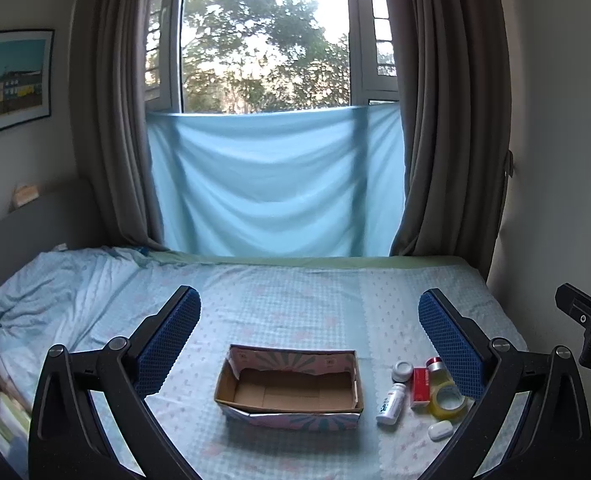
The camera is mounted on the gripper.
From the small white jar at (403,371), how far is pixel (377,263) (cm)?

53.9

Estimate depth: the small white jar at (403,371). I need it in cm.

55.6

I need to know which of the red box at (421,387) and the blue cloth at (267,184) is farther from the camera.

blue cloth

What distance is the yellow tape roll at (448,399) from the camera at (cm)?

48.2

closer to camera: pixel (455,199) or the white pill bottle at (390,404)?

white pill bottle at (390,404)

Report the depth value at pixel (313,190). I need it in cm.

119.9

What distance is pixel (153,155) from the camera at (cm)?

119.7

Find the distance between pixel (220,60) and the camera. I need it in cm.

99.4

